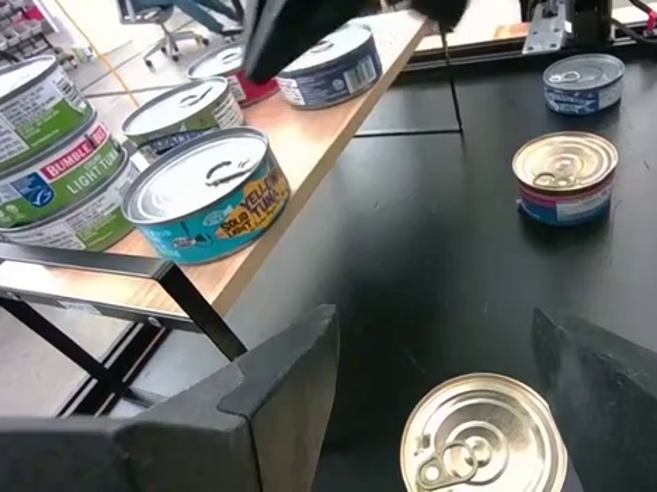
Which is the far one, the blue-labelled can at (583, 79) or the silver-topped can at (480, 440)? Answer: blue-labelled can
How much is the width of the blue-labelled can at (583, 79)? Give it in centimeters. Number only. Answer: 8.0
